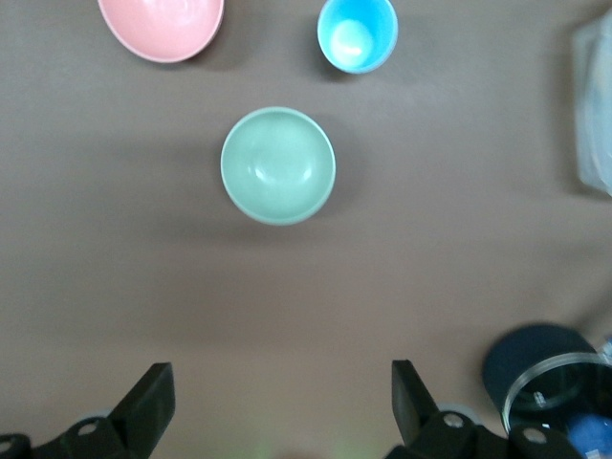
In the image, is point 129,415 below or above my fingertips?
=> below
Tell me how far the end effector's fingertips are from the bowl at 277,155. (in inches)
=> 13.8in
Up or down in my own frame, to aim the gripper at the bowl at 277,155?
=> up
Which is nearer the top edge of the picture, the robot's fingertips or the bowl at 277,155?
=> the bowl at 277,155
